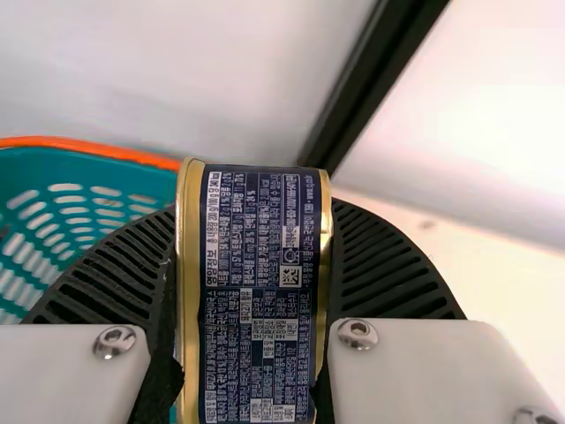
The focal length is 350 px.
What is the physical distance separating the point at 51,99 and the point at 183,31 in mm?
226

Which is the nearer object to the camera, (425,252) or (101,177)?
(101,177)

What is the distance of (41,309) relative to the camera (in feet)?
0.26

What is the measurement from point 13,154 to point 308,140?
303 millimetres

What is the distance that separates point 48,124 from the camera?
0.48 m

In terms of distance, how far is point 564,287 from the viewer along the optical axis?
1.404ft

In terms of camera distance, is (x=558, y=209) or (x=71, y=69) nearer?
(x=71, y=69)

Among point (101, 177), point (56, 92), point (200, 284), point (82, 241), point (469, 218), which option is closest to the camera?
point (200, 284)

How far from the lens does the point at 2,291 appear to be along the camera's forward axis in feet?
0.97

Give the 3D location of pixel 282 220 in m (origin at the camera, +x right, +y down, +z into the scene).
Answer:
(0.000, 0.004, 0.107)

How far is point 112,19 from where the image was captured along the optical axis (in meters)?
0.35

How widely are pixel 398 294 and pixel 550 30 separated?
13.15 inches

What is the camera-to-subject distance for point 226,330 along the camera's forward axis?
0.11 meters

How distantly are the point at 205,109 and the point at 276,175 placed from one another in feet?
1.15

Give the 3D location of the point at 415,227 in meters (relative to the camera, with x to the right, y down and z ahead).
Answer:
(0.160, 0.025, 0.414)

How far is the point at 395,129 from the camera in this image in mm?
402

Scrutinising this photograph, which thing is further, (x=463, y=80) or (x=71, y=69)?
(x=71, y=69)

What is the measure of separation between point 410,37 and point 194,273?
0.26m

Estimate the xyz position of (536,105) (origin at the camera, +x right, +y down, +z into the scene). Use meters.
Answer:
(0.264, -0.105, 0.355)

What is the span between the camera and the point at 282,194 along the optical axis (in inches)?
4.25

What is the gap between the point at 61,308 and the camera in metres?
0.08

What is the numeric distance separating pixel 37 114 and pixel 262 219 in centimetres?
51.0

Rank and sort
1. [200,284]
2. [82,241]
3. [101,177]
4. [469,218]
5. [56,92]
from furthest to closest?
[469,218], [56,92], [82,241], [101,177], [200,284]
